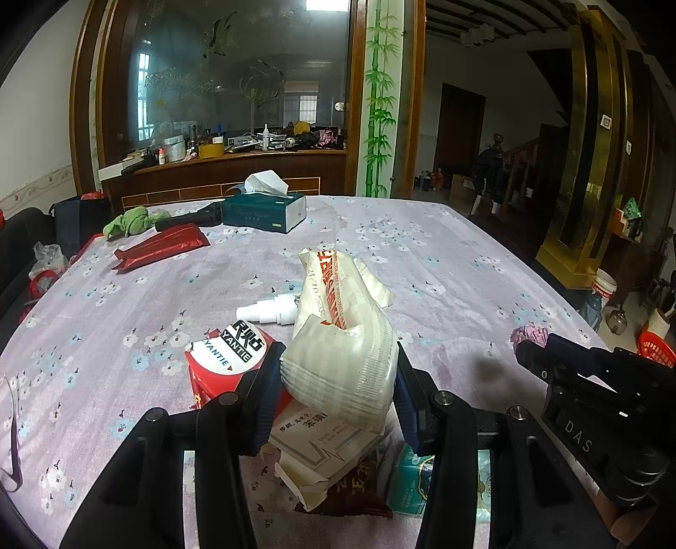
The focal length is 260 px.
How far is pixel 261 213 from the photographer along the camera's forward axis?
433mm

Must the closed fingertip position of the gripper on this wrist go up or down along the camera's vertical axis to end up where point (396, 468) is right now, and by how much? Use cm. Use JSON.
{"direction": "down", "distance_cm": 8.1}

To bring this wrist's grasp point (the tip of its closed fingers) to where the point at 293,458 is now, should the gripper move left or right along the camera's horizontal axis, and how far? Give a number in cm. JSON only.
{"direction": "left", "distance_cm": 2.0}

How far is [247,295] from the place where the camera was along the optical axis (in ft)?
0.951

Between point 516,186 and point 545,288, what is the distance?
126.58 inches

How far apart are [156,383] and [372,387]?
0.196 m

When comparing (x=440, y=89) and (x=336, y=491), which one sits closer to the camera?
(x=336, y=491)

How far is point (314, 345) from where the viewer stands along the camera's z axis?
0.103 meters

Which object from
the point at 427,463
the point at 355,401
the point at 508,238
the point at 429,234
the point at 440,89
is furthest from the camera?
the point at 440,89

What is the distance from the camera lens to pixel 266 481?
0.126 metres

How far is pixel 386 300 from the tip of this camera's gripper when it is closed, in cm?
4.7

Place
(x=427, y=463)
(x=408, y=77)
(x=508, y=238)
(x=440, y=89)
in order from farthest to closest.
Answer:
(x=440, y=89)
(x=508, y=238)
(x=408, y=77)
(x=427, y=463)

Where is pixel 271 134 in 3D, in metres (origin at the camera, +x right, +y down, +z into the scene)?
(-0.258, -0.586, 0.902)

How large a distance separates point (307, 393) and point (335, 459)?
4.0cm

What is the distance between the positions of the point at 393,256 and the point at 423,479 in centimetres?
31.9

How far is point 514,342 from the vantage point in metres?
0.161

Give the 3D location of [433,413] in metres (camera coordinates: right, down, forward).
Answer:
(0.031, 0.042, 0.071)

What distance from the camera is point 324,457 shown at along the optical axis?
0.338ft

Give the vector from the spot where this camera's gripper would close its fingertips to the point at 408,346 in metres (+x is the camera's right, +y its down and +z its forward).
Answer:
(0.069, 0.028, 0.105)

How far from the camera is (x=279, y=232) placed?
44.4cm

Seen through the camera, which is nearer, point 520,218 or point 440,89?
point 520,218

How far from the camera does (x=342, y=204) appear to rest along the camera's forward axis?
598mm

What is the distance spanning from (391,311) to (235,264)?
22.1cm

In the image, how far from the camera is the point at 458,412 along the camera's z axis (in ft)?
0.217

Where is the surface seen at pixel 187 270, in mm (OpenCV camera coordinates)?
(-211, -15, 327)

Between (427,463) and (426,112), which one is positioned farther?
(426,112)

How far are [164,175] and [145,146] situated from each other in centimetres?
36.0
